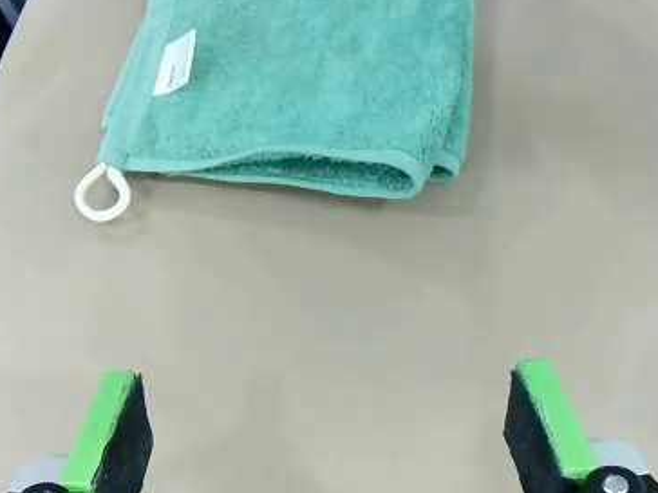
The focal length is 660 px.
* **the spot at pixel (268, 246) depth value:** 32.7 centimetres
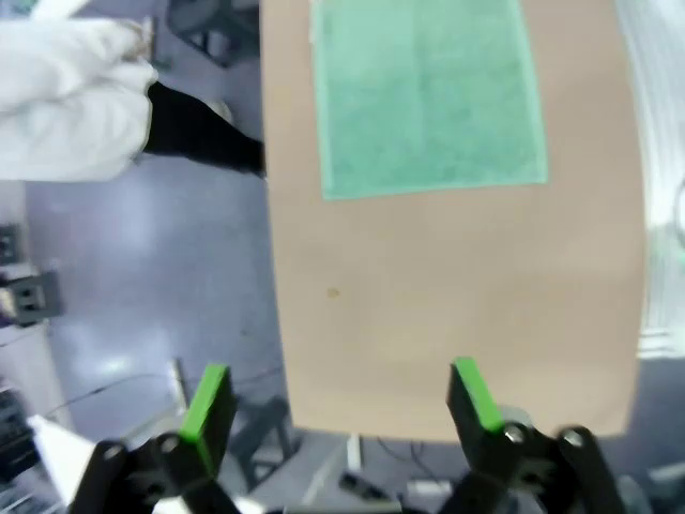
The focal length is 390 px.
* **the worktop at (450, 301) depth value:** 55.8 centimetres
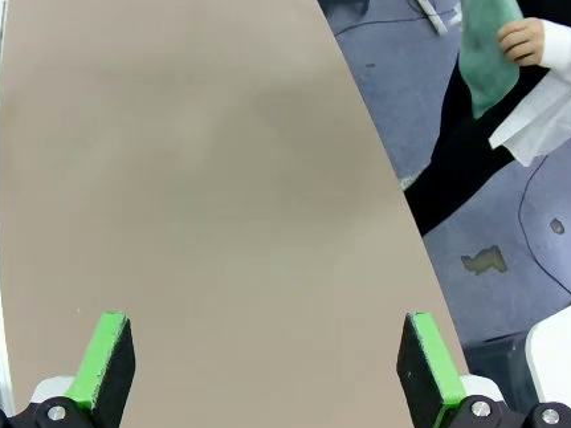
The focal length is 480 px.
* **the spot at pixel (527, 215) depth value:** 190.8 centimetres
